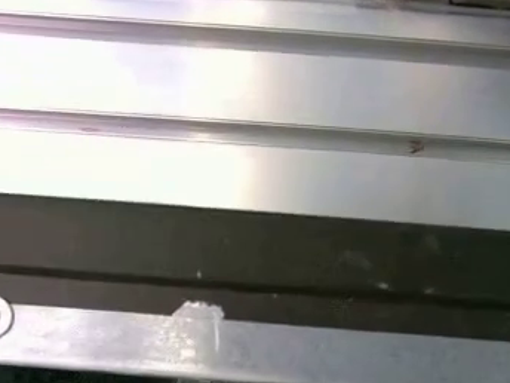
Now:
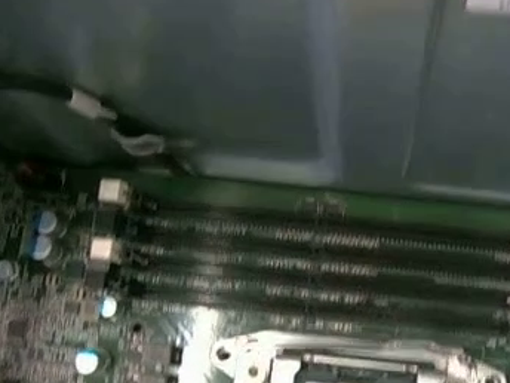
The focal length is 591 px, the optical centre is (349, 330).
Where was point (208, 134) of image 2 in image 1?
hidden
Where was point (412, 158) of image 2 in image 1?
hidden
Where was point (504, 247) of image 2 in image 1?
out of view
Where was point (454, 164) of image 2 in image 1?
out of view
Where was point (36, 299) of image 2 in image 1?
out of view
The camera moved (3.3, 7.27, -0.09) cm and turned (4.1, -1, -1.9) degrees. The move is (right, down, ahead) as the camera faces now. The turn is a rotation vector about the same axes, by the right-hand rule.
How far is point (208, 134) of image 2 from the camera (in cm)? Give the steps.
Same point in image 1: hidden, so can't triangulate
Estimated depth ≈ 19.0 cm
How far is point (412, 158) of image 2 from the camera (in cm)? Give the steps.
Same point in image 1: hidden, so can't triangulate
Estimated depth ≈ 18.3 cm
